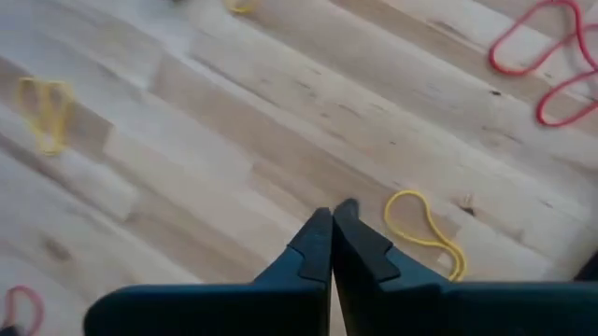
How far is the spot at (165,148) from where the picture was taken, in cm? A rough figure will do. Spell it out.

twenty-seven centimetres

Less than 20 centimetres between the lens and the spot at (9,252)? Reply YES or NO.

NO

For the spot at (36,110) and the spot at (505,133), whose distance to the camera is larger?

the spot at (36,110)

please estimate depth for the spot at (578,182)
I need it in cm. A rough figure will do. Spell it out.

twenty-two centimetres

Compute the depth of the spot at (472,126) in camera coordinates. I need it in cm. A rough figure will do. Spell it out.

twenty-two centimetres

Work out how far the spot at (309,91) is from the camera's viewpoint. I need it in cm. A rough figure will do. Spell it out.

twenty-four centimetres

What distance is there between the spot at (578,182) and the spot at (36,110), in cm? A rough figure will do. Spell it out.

forty-seven centimetres

